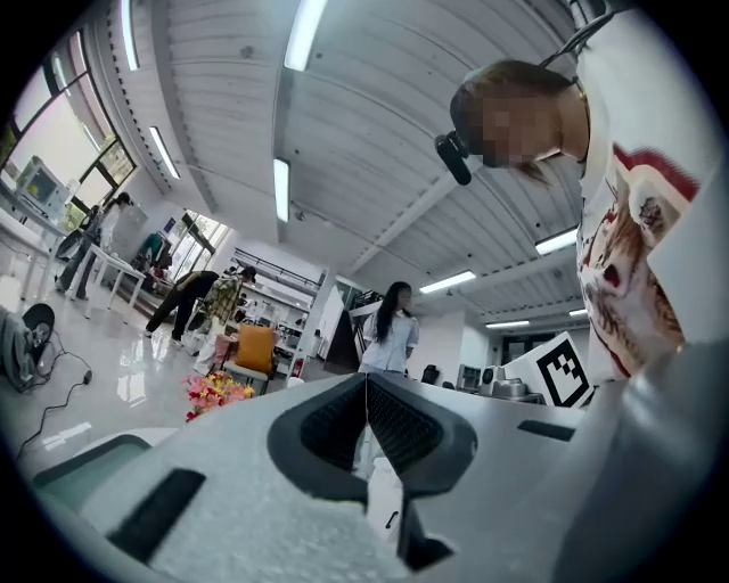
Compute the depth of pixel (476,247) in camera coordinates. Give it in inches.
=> 95 in
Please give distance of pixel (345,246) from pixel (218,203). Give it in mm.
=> 3237 mm
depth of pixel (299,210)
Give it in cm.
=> 277 cm
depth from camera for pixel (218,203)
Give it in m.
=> 3.00 m
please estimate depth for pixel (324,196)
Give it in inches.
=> 95 in
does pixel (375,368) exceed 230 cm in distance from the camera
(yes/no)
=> No
